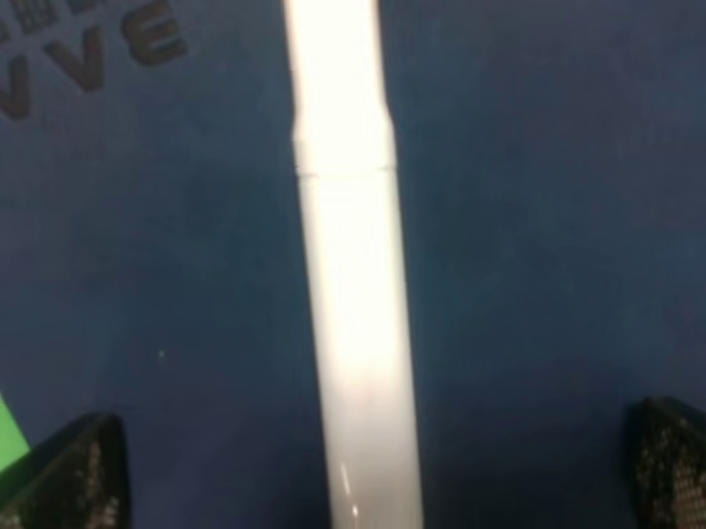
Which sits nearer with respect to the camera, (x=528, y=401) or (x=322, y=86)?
(x=322, y=86)

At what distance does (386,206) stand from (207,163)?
32mm

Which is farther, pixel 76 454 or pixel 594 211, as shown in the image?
pixel 594 211

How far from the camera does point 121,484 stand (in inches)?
4.59

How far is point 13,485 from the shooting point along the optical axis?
9.1 centimetres

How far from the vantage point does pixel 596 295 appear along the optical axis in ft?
0.416

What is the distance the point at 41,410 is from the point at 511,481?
89 millimetres

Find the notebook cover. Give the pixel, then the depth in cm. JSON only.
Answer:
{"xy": [541, 220], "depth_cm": 12.4}

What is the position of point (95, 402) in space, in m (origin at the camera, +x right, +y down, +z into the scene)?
(-0.048, 0.025, 0.124)

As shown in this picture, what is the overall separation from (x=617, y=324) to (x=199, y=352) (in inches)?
3.07

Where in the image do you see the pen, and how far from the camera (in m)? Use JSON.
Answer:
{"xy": [348, 276], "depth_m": 0.114}

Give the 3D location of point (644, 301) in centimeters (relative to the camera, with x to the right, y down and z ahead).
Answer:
(5.4, 0.7, 12.6)

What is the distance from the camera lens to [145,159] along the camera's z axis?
0.379ft

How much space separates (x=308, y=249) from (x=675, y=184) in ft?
0.224

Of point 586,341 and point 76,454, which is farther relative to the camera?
point 586,341

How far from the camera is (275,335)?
0.124m

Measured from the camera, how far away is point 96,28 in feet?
0.365

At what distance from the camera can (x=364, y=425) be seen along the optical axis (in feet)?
0.389

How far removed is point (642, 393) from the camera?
128 millimetres
